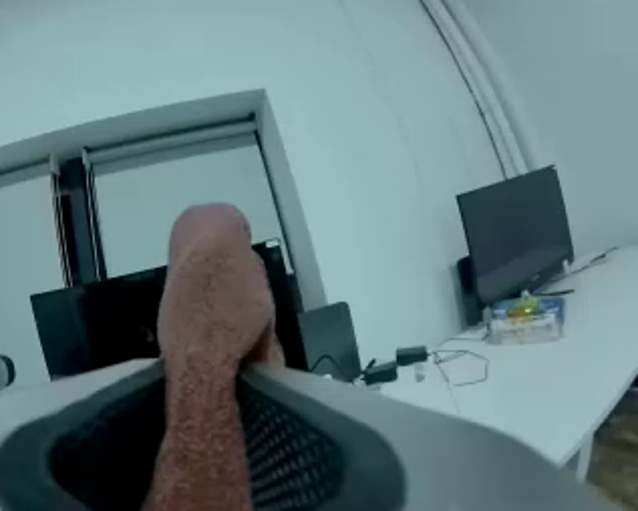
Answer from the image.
Q1. How far do you reckon the spot at pixel (x=431, y=169) is from the spot at pixel (x=443, y=101)?
[a] 2.0 feet
[b] 3.2 feet
[c] 5.0 feet
[d] 1.3 feet
A1. [d]

Q2. Is it the case that the spot at pixel (x=431, y=169) lies farther from the camera than the spot at pixel (x=164, y=230)?
[a] Yes
[b] No
A2. [a]

Q3. Is the spot at pixel (x=443, y=101) further back in the scene than the spot at pixel (x=250, y=308)?
[a] Yes
[b] No
A3. [a]

Q4. Work out how far the spot at pixel (x=206, y=427) is from the camera's viewpoint.
[a] 0.3 feet
[b] 0.1 feet
[c] 1.4 feet
[d] 0.6 feet
A4. [a]

Q5. Find the distance between the spot at pixel (x=385, y=123) and the camera.
[a] 2.5 feet
[b] 4.0 feet
[c] 1.6 feet
A5. [b]

